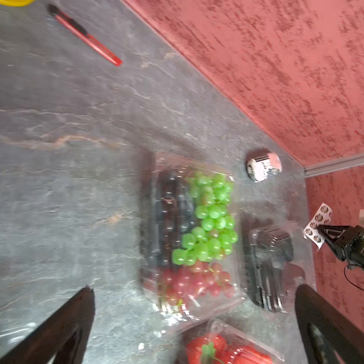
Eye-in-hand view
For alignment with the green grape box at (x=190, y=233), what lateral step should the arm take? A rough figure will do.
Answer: 7 millimeters to the left.
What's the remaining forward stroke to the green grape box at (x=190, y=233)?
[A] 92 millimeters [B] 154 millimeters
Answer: [B] 154 millimeters
